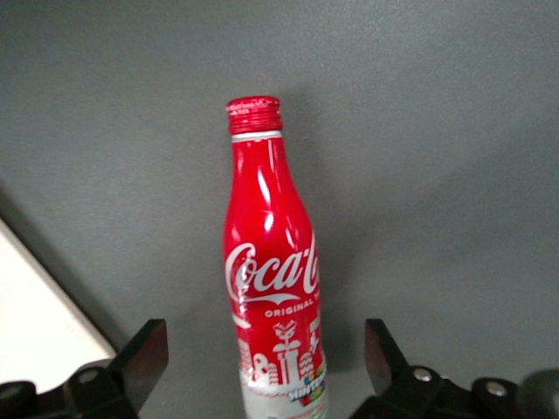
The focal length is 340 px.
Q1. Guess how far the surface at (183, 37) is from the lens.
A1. approximately 7.6 inches

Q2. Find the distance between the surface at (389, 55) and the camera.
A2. approximately 7.4 inches

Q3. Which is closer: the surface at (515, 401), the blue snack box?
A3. There isn't a blue snack box in this view.

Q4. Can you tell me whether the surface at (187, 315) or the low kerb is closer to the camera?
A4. I don't see the low kerb anywhere in the frame.

